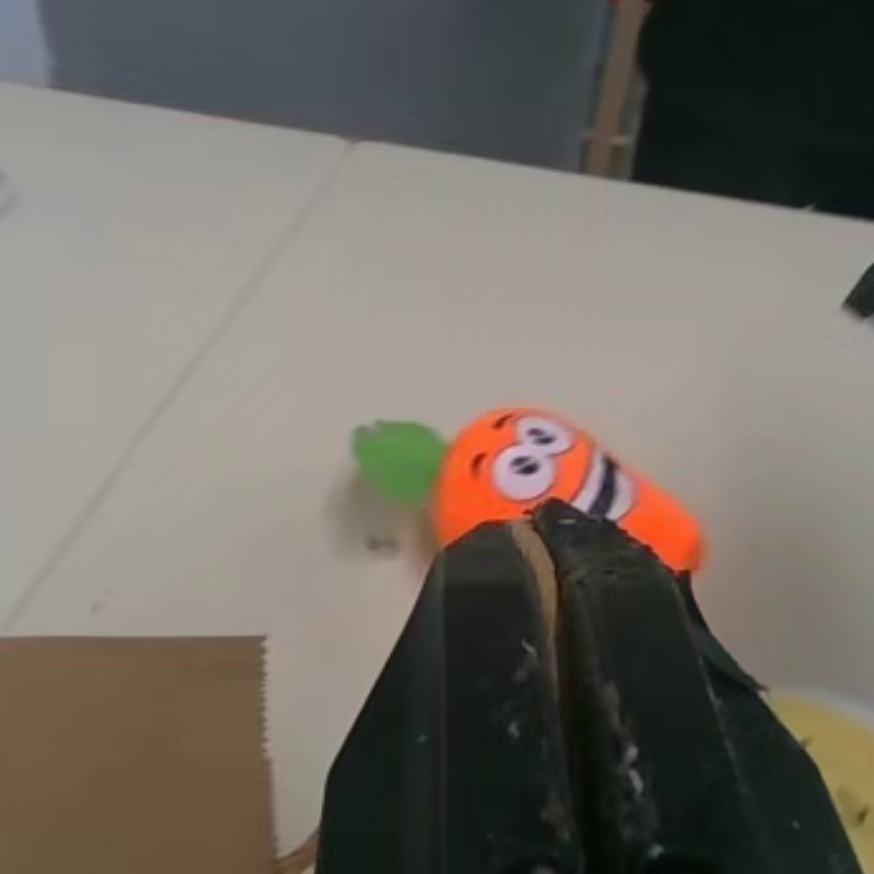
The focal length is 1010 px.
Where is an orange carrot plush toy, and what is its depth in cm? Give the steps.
Location: (520, 457)
Endpoints: (357, 460), (672, 497)
Apparent span = sqrt((672 - 357)**2 + (497 - 460)**2) = 317 px
Real span ~ 10.2 cm
Distance = focal length * real span / apparent span = 1010 * 10.2 / 317 = 32.5 cm
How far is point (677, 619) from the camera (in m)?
0.07
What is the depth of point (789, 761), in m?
0.07
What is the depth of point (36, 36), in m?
0.84
